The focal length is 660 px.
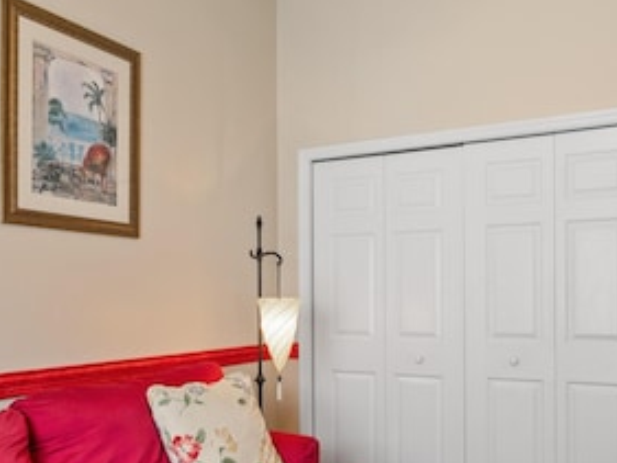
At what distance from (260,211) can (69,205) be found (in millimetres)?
1299

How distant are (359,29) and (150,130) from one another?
4.53 feet

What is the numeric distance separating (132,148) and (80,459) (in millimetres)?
1385

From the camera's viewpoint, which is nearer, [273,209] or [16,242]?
[16,242]

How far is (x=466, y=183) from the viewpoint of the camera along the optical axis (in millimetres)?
3379

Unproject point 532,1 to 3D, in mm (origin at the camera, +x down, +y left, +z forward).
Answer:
(-1075, -1069, 3309)

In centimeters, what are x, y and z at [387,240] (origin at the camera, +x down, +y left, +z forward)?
(6, -43, 359)

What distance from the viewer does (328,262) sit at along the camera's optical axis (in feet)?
12.3

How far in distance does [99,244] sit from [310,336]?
1.44 m

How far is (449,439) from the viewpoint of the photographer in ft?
10.8

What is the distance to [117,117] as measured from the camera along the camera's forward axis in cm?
287

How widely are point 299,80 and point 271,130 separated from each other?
1.09 feet

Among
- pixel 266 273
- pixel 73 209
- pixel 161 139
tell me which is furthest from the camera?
pixel 266 273

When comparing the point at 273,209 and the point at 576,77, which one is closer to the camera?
the point at 576,77

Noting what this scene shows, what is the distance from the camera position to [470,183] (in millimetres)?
3366

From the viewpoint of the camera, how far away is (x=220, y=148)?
348 cm

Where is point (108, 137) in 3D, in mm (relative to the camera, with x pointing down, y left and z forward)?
(-370, 814, 2823)

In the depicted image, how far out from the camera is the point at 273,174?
12.7ft

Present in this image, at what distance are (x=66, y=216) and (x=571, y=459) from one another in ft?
8.05

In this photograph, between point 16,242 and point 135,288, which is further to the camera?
point 135,288

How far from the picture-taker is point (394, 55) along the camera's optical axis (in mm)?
3654

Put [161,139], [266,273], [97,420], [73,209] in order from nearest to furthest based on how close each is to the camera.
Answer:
[97,420], [73,209], [161,139], [266,273]

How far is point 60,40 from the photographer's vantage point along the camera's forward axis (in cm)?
266
